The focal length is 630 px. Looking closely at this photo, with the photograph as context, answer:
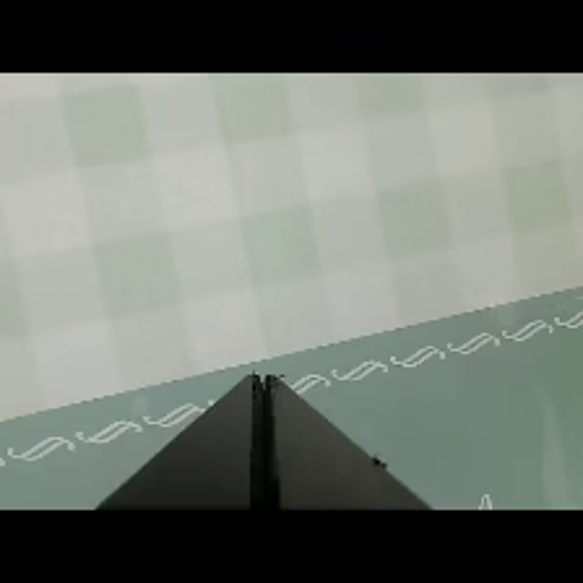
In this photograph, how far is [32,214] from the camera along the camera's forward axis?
0.318 meters

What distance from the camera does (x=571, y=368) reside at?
1.232 ft

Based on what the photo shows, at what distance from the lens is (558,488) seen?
375 mm

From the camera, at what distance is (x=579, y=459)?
37.7 cm

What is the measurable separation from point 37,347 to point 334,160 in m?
0.187

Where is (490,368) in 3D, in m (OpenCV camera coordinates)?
(0.128, 0.039, 0.366)

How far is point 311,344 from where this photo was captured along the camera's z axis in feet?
1.136

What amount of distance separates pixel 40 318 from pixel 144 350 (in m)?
0.055

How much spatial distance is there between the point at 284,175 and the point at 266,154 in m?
0.015

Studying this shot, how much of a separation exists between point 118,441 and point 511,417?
22.6cm

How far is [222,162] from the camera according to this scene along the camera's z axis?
334 mm

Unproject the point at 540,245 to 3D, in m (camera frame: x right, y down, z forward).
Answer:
(0.159, -0.033, 0.370)

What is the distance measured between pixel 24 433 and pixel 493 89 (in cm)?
32.0

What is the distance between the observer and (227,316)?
338mm

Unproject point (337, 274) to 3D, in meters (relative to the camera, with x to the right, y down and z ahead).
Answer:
(0.036, -0.015, 0.348)

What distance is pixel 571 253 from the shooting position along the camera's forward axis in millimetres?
374

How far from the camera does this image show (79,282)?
0.323 m

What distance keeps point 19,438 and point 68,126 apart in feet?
0.532
